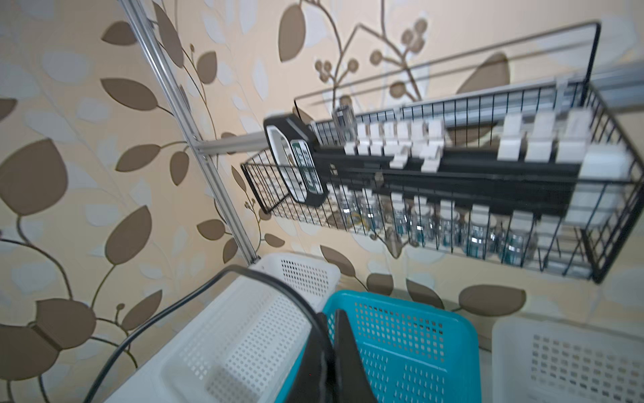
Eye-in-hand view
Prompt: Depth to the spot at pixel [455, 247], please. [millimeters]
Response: Around 213 millimeters

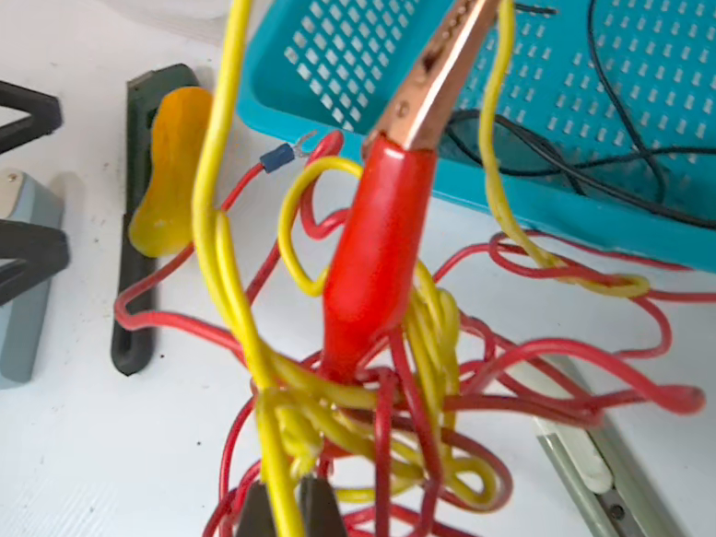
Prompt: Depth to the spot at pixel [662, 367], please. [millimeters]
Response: Around 315 millimeters

